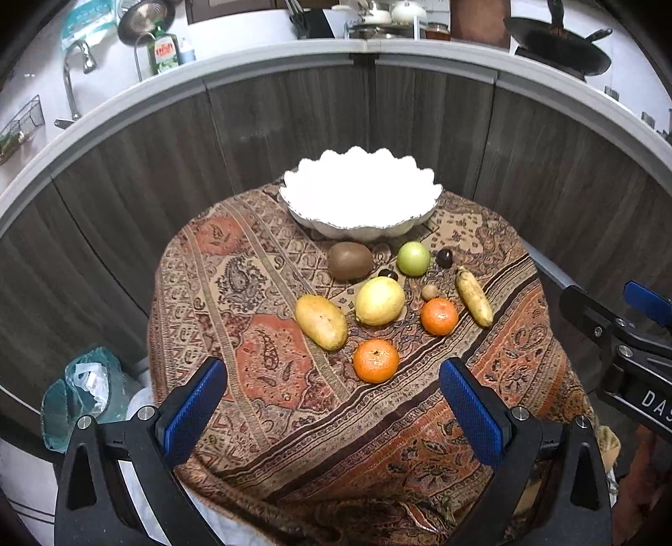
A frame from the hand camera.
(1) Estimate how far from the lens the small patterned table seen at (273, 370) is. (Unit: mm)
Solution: roughly 283 millimetres
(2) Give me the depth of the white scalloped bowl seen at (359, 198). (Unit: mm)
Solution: roughly 495 millimetres
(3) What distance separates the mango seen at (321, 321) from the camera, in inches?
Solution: roughly 11.3 inches
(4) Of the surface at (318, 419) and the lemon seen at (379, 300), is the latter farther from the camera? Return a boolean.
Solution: true
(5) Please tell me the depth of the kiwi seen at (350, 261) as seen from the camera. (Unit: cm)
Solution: roughly 33.8 centimetres
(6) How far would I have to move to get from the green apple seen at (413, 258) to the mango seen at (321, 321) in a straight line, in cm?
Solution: roughly 15.3 centimetres
